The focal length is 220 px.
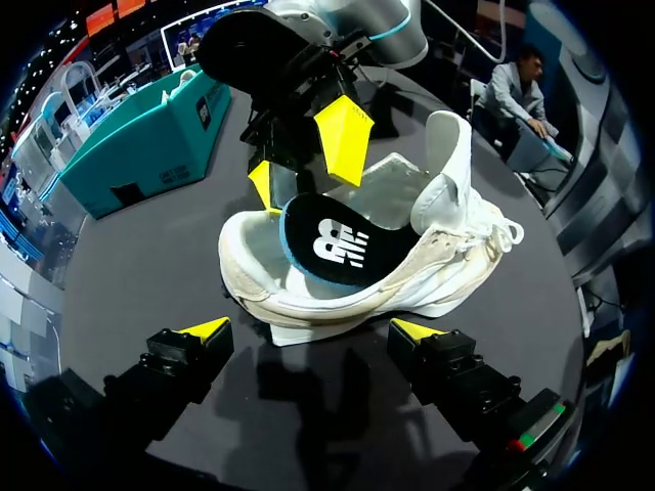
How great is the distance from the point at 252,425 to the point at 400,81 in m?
0.89

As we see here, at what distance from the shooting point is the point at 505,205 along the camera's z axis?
26.2cm

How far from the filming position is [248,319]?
0.627 ft

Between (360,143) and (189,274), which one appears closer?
(360,143)

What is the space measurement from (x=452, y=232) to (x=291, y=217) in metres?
0.09

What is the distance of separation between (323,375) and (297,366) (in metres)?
0.03

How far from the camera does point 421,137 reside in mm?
344

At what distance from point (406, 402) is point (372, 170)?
0.20m

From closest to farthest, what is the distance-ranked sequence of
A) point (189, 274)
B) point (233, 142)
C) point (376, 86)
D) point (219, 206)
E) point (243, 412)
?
point (243, 412)
point (189, 274)
point (219, 206)
point (233, 142)
point (376, 86)

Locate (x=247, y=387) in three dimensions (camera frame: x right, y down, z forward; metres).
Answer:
(-0.067, 0.130, 0.158)

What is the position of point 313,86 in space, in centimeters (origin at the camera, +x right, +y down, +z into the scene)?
(-0.5, -10.1, 11.1)

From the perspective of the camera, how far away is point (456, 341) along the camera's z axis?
6.7cm

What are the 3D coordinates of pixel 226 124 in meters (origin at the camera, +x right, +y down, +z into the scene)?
(-0.202, -0.259, 0.381)

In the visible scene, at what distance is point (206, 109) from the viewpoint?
29.1 cm

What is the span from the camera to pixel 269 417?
144 mm

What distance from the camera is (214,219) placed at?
0.25m

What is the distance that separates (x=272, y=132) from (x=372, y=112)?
13.96 inches

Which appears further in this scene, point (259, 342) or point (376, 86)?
point (376, 86)

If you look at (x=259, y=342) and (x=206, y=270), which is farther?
(x=206, y=270)

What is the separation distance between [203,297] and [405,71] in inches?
103.75

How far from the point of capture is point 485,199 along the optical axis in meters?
0.27

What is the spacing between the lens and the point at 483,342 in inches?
6.57

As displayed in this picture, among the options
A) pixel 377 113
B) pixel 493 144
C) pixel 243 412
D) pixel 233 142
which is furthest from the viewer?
pixel 493 144
